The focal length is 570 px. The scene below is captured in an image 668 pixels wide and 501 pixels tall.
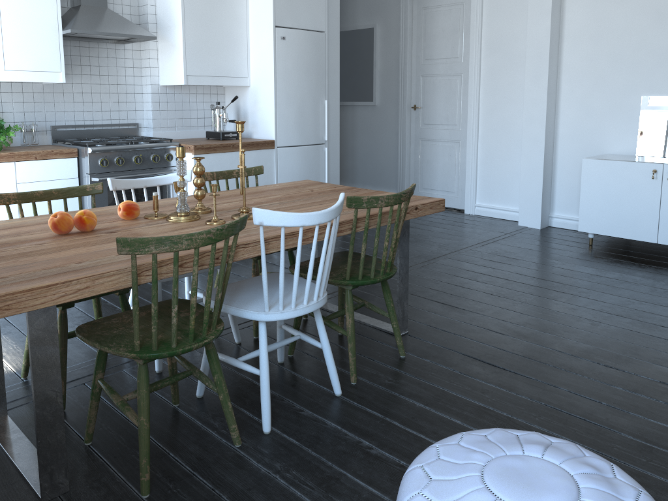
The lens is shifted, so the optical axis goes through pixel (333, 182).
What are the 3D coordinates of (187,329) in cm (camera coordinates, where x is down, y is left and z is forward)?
(50, 49, 194)

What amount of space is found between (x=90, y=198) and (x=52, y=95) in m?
0.96

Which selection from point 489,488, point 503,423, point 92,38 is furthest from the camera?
point 92,38

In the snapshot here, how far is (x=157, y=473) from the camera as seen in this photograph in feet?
6.16

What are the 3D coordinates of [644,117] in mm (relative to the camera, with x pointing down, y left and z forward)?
(-549, -2625, 4860)

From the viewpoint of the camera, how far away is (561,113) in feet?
17.6

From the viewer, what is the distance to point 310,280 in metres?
2.14

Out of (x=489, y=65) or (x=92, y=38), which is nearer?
(x=92, y=38)

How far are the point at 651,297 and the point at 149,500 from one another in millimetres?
3114

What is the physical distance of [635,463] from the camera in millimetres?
1928

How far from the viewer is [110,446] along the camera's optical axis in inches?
79.6

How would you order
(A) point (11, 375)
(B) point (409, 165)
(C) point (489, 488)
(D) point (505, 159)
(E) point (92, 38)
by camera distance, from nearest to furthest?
(C) point (489, 488)
(A) point (11, 375)
(E) point (92, 38)
(D) point (505, 159)
(B) point (409, 165)

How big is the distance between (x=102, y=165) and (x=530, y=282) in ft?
9.90

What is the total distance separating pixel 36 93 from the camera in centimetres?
424

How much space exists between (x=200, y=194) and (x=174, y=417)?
91 centimetres

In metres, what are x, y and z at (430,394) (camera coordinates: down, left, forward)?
(0.88, -0.40, 2.38)

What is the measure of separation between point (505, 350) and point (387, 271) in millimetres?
763

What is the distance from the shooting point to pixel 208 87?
5117mm

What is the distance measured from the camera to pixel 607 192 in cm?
462

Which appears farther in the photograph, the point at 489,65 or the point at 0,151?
the point at 489,65

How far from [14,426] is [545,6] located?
501 centimetres

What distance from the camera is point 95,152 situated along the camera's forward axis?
3.94 meters
